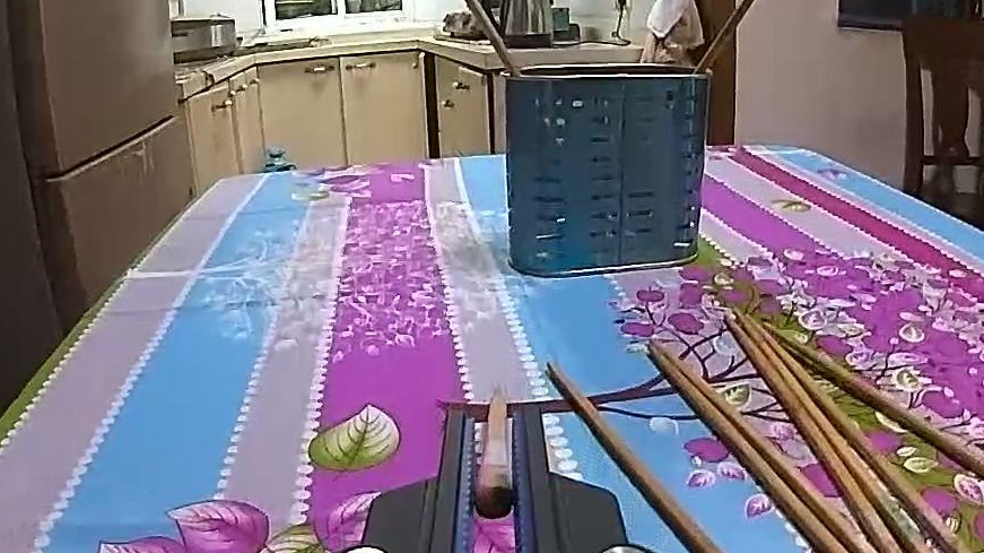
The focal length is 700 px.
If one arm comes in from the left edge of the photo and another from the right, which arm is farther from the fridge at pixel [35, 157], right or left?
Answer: right
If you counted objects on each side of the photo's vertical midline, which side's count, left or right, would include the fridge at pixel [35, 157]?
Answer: left
